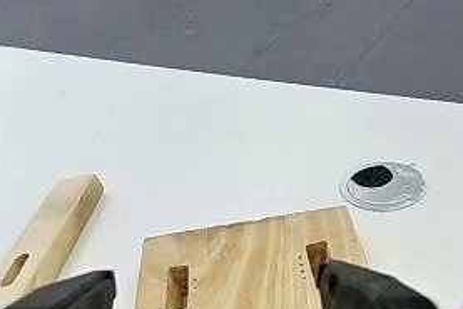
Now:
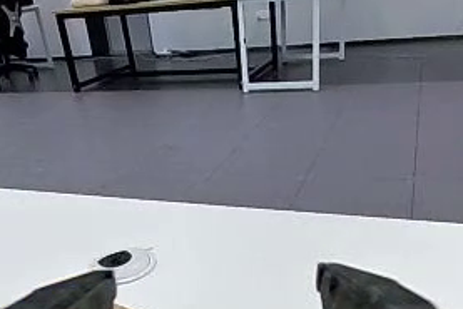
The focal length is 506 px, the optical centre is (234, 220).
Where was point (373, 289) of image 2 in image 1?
on the gripper
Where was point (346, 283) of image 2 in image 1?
on the gripper
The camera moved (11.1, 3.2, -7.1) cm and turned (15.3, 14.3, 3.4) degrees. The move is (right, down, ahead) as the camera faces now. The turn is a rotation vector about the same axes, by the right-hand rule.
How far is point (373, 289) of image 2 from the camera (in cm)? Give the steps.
Same point in image 1: it moves with the camera, so can't triangulate
Depth ≈ 7.9 cm
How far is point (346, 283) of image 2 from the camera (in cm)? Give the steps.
Same point in image 1: it moves with the camera, so can't triangulate
Depth ≈ 8.5 cm
